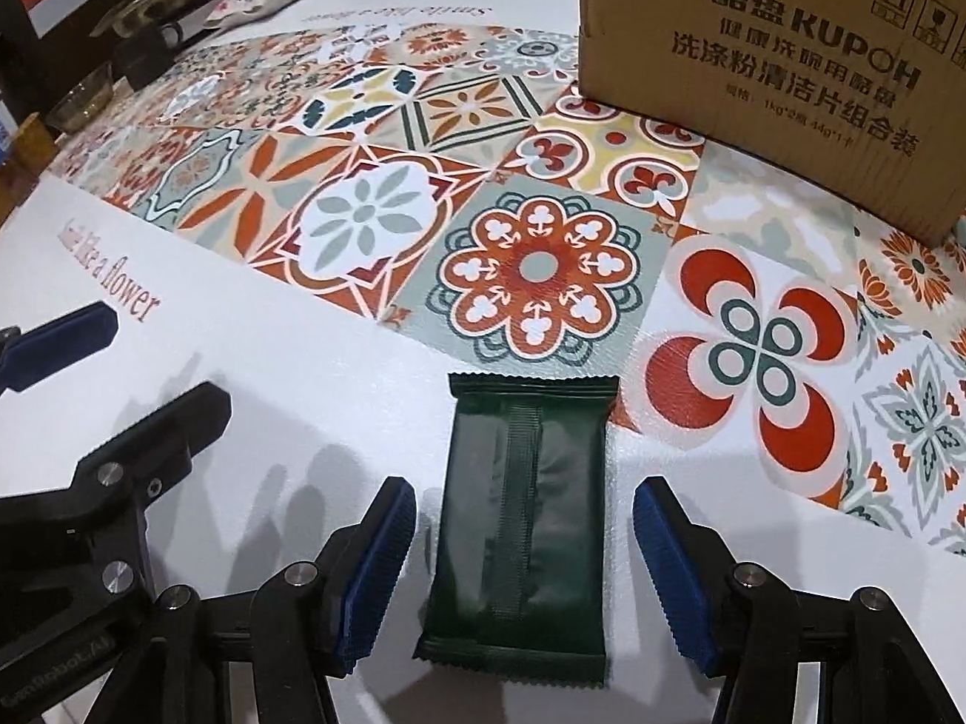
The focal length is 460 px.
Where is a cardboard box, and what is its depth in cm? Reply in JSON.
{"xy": [749, 17], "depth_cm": 14.3}
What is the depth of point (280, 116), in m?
0.260
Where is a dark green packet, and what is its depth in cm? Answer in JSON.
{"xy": [515, 605], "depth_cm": 11.2}
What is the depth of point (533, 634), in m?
0.109
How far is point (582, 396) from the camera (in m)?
0.140
